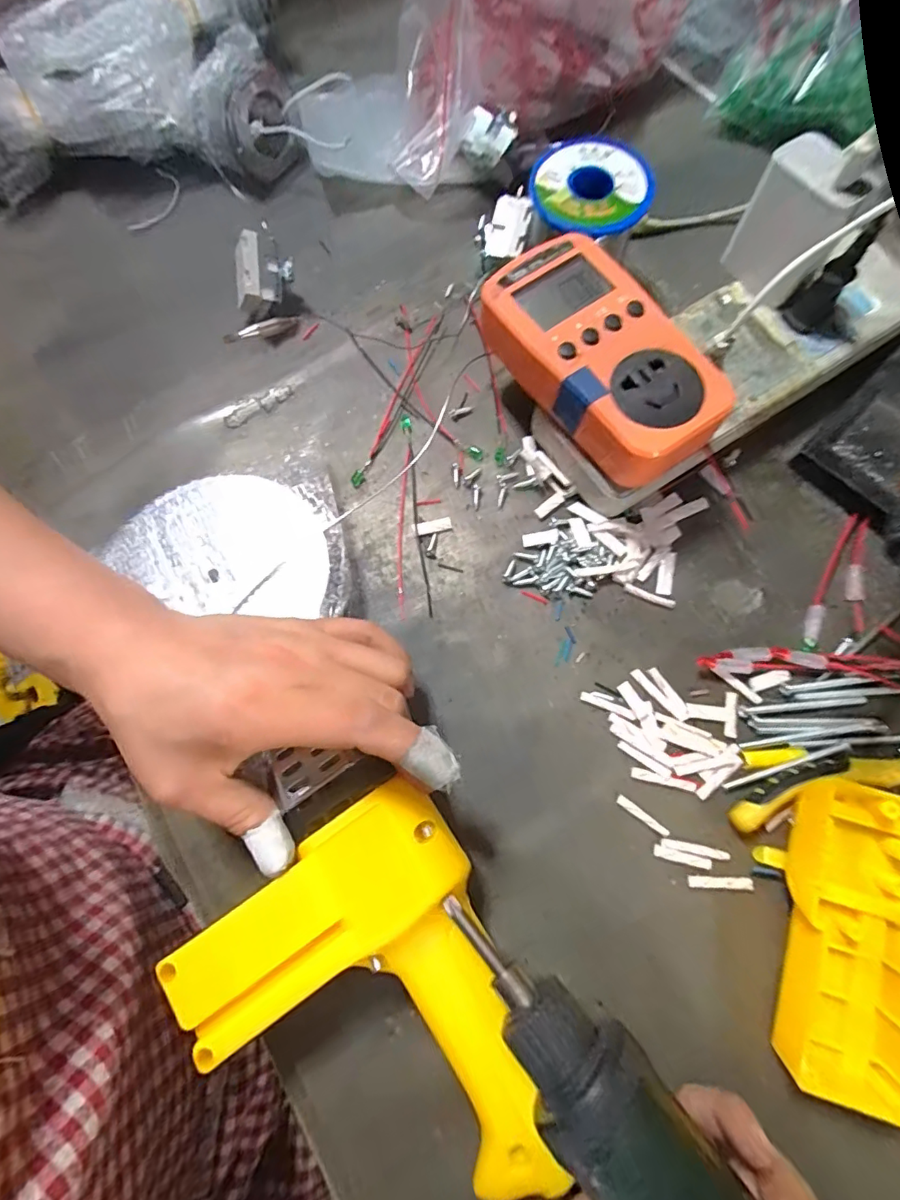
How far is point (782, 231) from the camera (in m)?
0.253
